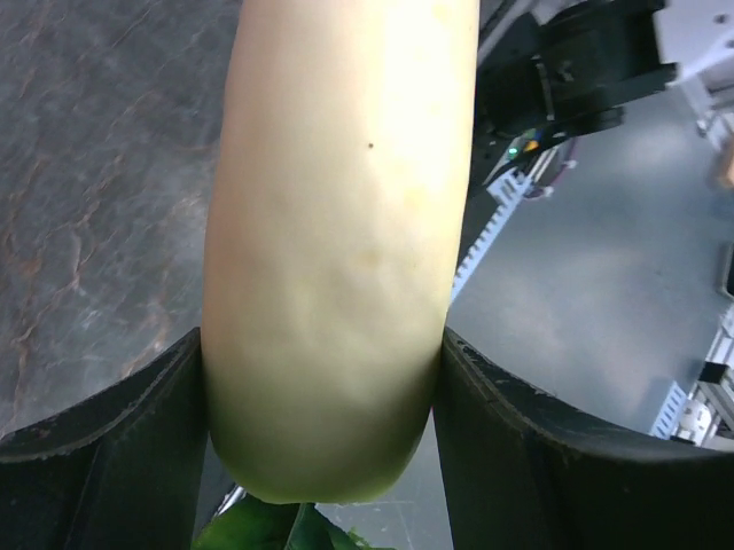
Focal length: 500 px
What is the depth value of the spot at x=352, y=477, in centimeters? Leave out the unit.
12.0

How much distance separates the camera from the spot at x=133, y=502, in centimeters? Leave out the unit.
7.9

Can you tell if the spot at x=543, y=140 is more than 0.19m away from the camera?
yes

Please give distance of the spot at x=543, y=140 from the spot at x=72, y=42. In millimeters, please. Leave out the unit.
367

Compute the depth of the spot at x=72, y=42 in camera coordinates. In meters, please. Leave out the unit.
0.295

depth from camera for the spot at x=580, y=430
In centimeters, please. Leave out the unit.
7.8

